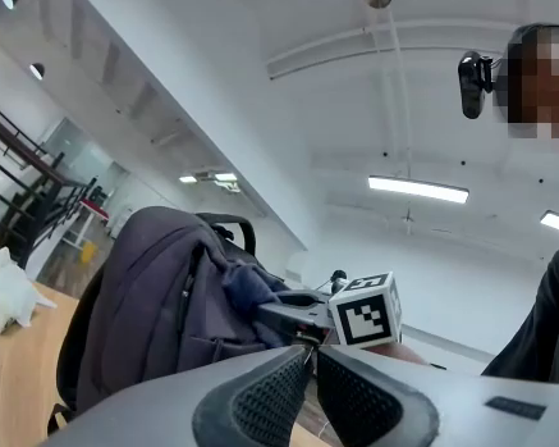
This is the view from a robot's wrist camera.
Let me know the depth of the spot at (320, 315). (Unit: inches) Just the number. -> 8.5
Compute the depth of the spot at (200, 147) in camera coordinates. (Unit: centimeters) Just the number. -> 482.7
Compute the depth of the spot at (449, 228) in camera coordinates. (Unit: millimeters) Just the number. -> 2446
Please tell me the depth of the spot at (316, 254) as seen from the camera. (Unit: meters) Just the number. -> 3.879
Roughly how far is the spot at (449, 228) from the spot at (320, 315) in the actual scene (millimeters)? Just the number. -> 3503
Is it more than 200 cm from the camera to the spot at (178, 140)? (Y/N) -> Y
